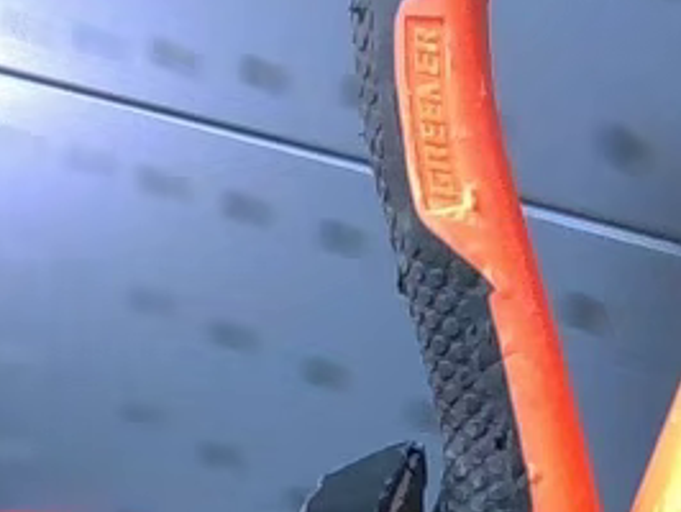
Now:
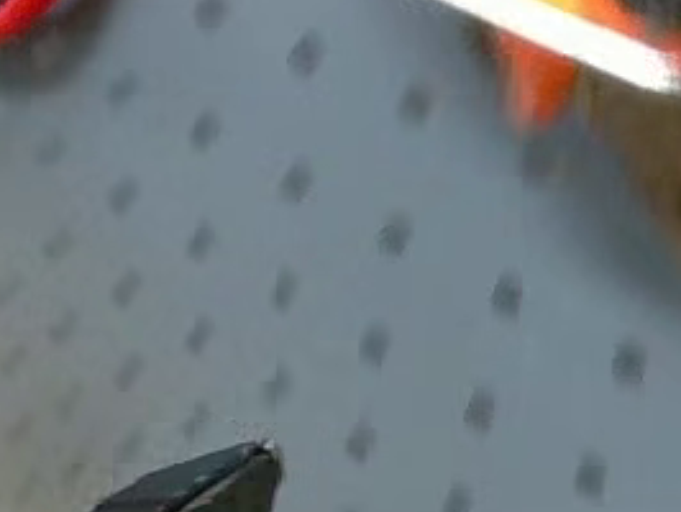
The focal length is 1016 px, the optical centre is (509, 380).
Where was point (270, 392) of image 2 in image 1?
out of view
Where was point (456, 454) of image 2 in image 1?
out of view
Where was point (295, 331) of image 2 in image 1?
out of view
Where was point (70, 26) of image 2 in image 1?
out of view
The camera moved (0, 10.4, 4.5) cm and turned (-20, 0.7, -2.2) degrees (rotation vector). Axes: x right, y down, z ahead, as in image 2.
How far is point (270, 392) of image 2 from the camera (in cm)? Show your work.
Same point in image 1: out of view, so can't triangulate
Depth ≈ 22.1 cm
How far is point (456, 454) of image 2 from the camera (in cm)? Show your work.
Same point in image 1: out of view, so can't triangulate
Depth ≈ 19.8 cm
